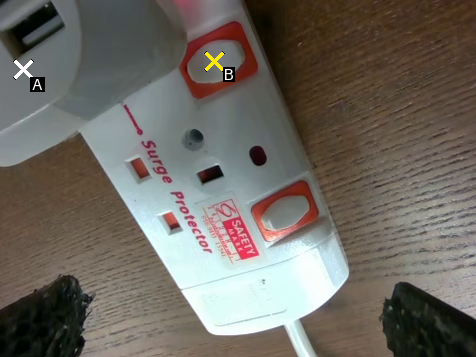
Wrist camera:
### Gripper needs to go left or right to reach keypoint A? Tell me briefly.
Looks like left.

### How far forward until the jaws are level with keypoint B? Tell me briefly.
Keypoint B: 0.028 m.

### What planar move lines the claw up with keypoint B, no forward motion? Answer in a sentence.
Shift it 0.007 m left and 0.063 m up.

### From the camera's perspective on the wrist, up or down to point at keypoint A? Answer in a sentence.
Go up.

